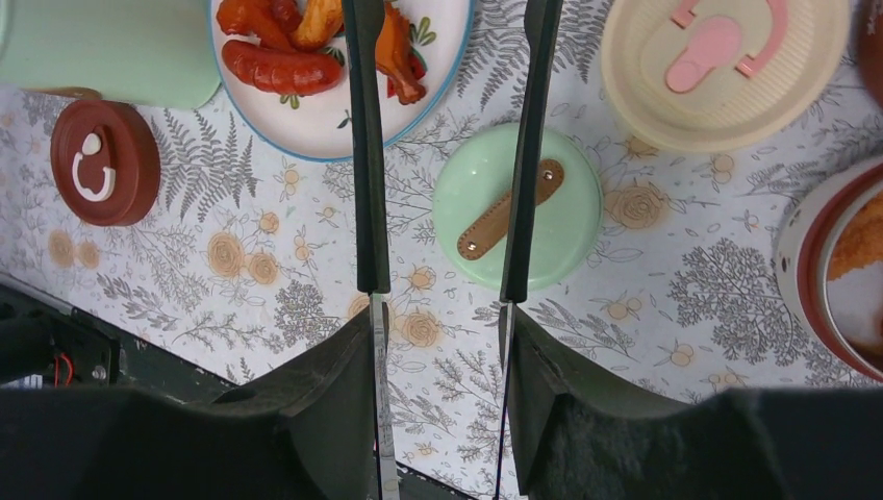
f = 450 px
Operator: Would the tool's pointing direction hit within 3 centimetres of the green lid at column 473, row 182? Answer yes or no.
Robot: No.
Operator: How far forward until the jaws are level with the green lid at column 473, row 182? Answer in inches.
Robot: About 5.4 inches.
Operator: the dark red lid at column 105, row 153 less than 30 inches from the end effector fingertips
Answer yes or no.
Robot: Yes.
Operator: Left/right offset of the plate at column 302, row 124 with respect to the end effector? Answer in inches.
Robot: Left: 4.2 inches.
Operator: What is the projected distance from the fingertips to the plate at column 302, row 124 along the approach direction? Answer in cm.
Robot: About 20.8 centimetres.
